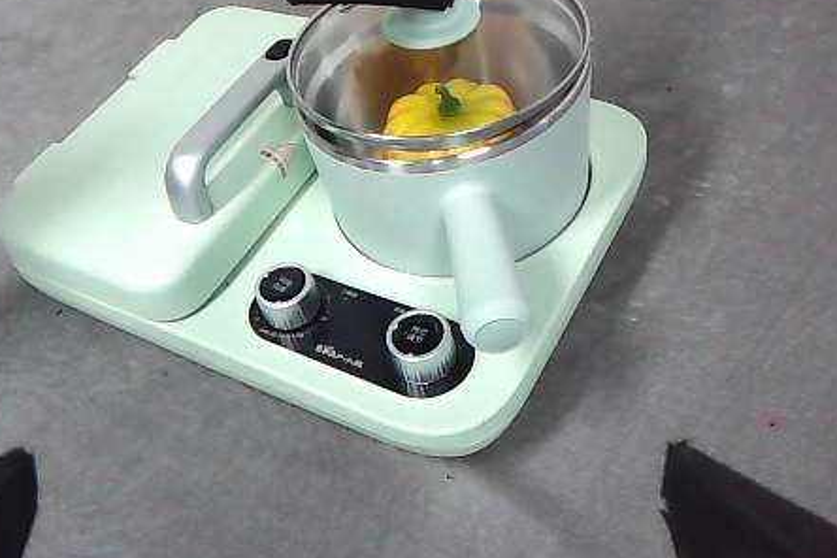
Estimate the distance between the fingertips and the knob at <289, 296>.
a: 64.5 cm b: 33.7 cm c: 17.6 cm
b: 33.7 cm

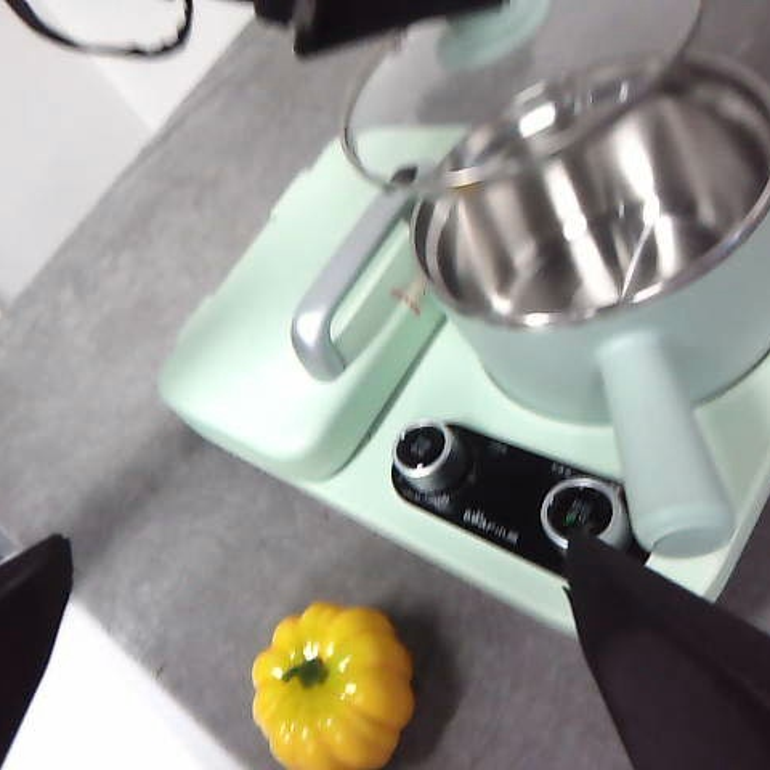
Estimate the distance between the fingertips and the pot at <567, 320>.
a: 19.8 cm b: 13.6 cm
a: 19.8 cm

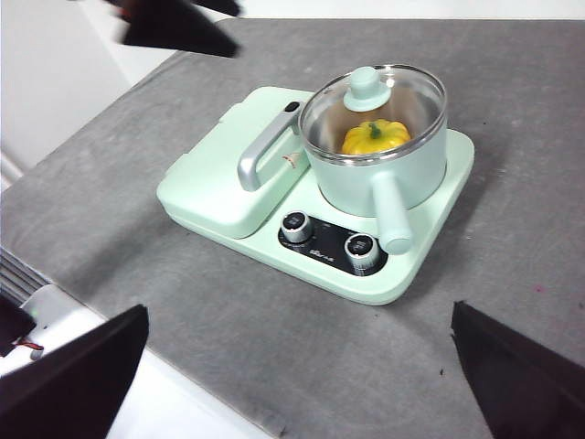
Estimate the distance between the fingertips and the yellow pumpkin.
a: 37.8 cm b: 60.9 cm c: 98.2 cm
a: 37.8 cm

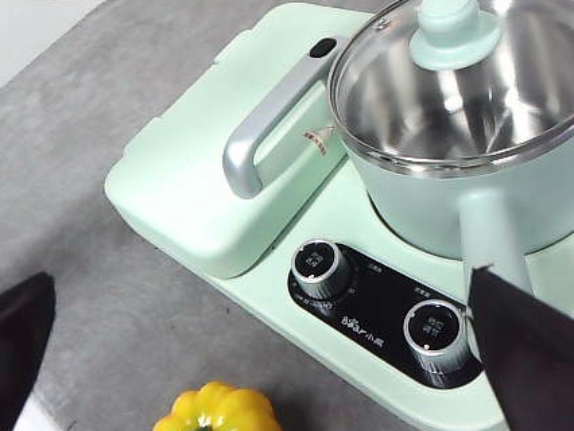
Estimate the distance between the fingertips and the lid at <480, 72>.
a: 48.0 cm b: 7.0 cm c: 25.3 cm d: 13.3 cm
c: 25.3 cm

